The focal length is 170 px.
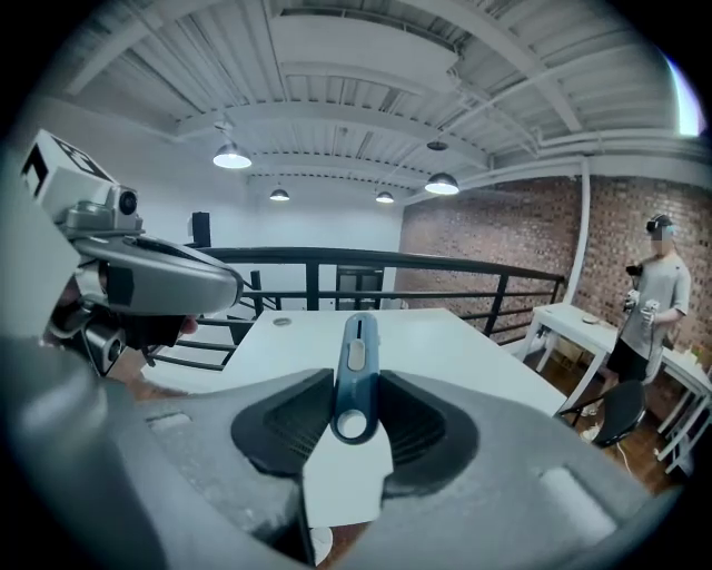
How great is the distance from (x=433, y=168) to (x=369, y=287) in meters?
3.918

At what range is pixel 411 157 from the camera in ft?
9.831

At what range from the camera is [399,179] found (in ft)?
13.837

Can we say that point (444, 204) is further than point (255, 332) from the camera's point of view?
Yes

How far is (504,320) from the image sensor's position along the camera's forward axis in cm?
238.1

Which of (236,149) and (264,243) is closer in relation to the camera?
(236,149)

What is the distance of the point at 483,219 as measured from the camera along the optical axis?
2.766 metres

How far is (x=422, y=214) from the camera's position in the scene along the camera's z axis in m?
4.893

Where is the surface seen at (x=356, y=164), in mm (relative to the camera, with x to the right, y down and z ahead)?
(-27, -2850, 3458)

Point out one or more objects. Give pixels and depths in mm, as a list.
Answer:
- blue utility knife (356, 362): 107 mm

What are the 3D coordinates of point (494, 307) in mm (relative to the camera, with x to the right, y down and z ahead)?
(1086, 176, 1119)

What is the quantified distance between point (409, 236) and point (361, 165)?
2.840 meters

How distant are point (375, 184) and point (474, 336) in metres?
5.574

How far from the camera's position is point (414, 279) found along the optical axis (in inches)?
211.26

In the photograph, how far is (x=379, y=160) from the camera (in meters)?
3.431

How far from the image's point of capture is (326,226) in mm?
5088

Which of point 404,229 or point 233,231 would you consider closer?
point 233,231

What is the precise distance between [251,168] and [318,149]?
2.163 m
